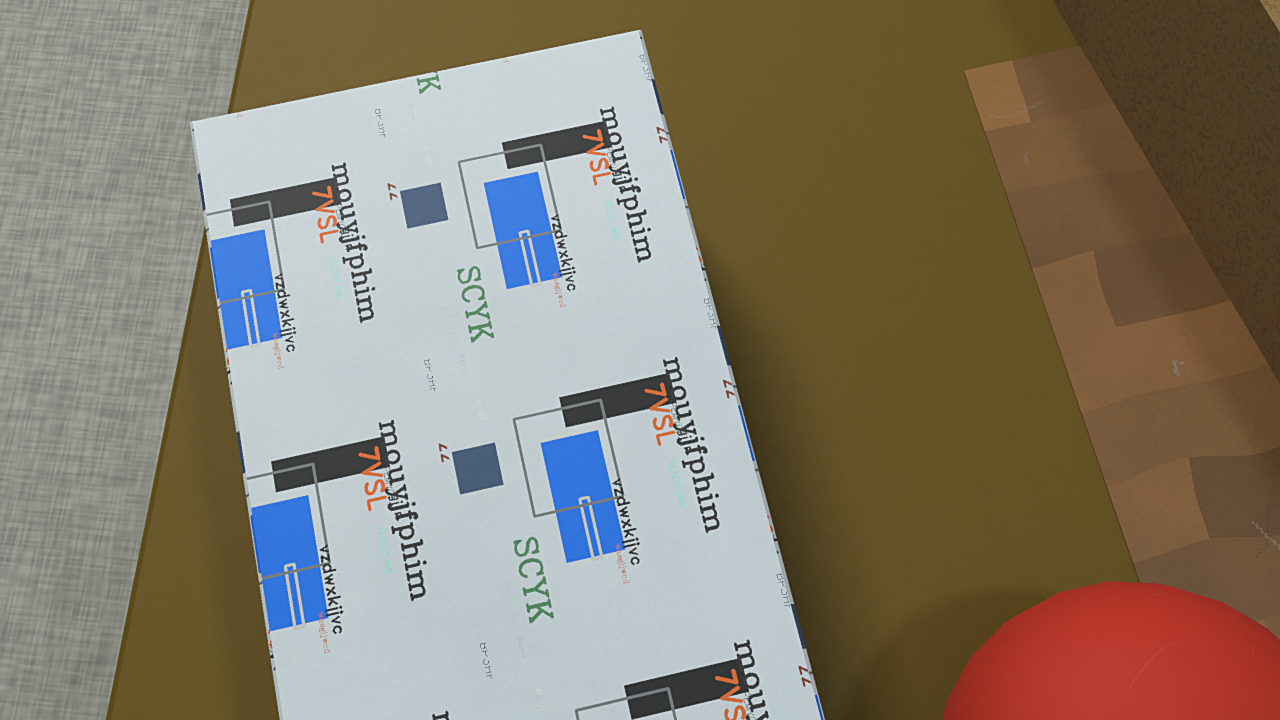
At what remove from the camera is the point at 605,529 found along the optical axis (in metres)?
0.287

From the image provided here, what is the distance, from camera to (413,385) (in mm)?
296

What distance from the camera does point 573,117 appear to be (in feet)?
1.034

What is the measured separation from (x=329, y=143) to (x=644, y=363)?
3.30 inches

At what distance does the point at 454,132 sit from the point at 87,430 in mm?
1141

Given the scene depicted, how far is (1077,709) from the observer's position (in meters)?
0.273

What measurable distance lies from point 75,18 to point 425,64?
48.63 inches

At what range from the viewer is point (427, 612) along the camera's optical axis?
0.924ft

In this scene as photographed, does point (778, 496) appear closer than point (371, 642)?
No

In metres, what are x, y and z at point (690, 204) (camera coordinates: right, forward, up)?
(0.013, 0.382, 0.041)

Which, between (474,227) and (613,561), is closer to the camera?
(613,561)

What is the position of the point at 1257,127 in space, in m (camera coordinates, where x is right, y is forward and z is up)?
(0.140, 0.333, 0.053)

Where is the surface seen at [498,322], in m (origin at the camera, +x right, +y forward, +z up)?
(-0.029, 0.300, 0.008)

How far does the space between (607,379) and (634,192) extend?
0.042 meters

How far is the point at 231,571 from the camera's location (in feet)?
1.152

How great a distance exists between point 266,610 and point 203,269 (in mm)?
125

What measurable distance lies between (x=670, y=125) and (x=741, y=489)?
134 millimetres

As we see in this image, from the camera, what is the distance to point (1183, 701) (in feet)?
0.882

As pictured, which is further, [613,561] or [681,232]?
[681,232]

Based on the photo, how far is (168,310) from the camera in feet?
4.543

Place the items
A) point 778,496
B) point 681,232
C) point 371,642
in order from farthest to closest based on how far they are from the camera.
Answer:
point 778,496
point 681,232
point 371,642

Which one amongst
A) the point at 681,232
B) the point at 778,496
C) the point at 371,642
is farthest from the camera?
the point at 778,496

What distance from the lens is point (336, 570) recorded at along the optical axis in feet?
0.932
